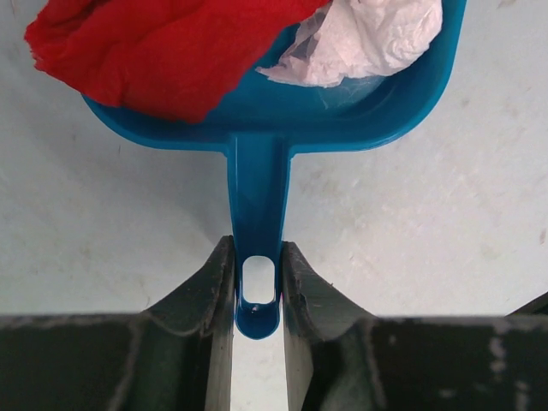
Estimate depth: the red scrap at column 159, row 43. 10.0 centimetres.
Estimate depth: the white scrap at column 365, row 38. 11.5 centimetres.
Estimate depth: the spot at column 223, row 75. 11.4 centimetres.
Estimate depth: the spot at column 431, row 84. 11.6 centimetres.
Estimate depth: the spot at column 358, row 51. 11.7 centimetres.
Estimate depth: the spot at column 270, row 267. 13.9 centimetres.
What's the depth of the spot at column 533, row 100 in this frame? 14.2 centimetres.
